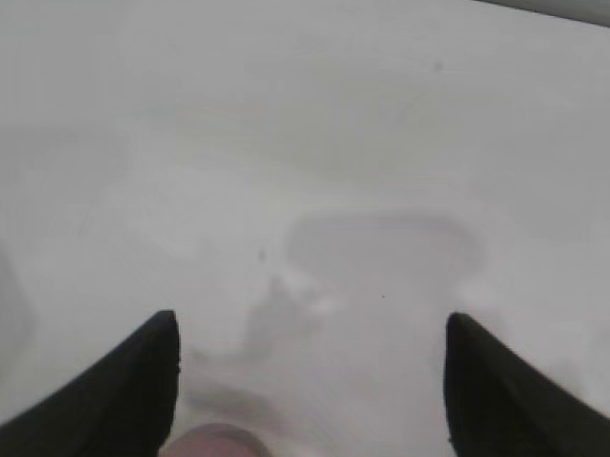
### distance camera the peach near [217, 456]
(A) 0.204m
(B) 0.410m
A

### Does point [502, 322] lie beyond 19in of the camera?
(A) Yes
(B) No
B

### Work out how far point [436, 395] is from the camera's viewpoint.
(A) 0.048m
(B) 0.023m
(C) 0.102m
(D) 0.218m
D

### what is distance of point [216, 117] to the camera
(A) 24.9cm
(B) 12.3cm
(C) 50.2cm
A

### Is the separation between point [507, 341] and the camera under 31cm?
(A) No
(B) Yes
B

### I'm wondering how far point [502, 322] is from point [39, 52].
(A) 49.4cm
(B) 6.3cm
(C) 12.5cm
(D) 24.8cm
D

